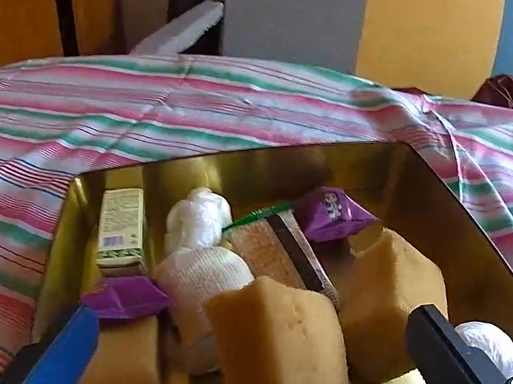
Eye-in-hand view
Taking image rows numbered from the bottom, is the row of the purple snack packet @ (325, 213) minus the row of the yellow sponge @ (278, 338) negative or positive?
positive
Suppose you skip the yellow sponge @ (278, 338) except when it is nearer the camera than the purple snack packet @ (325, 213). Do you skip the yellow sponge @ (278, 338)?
no
